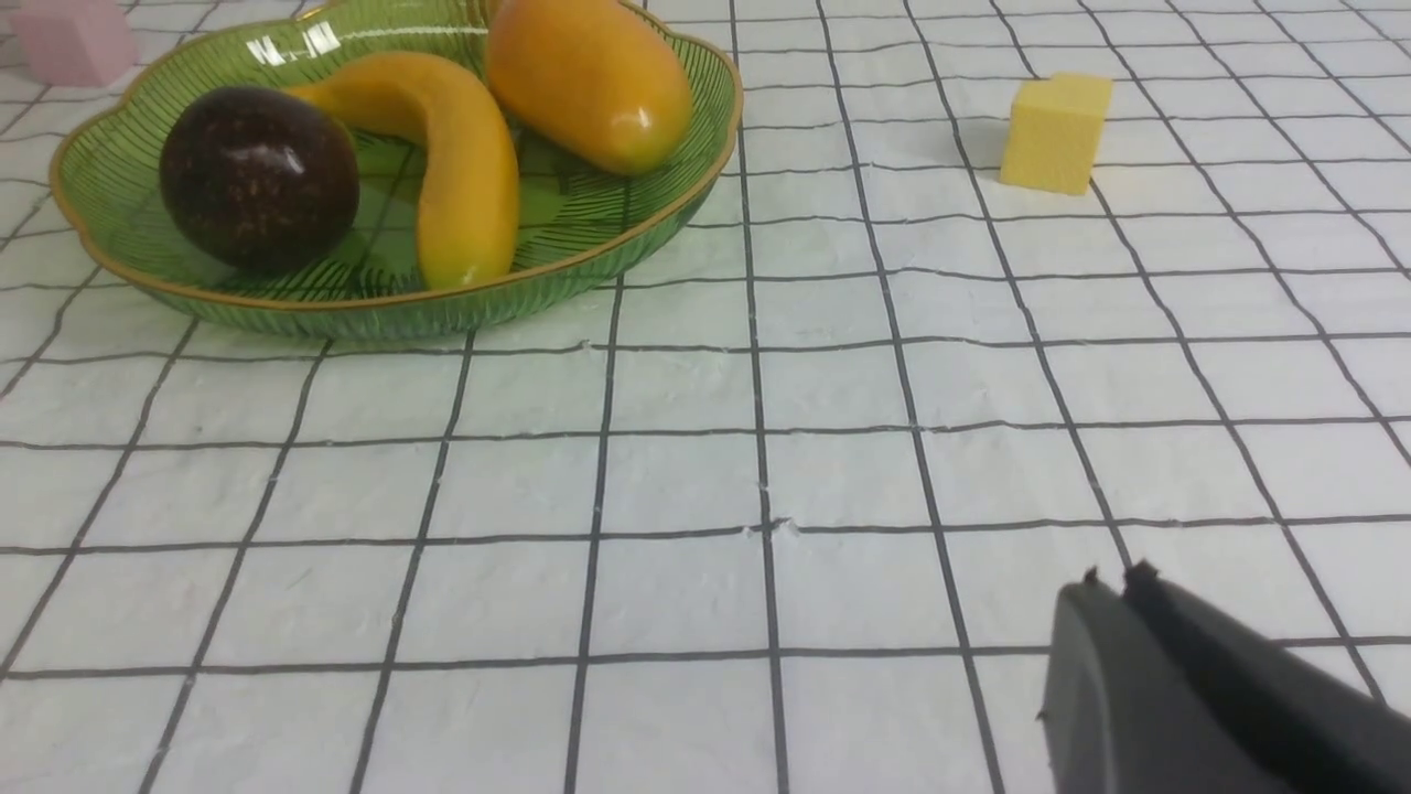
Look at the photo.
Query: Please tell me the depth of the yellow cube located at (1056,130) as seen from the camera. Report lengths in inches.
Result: 15.4 inches
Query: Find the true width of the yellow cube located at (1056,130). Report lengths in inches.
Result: 1.4 inches
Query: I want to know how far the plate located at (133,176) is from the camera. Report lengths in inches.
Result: 15.1 inches
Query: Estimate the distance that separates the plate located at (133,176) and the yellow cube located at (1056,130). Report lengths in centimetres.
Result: 35.5 centimetres
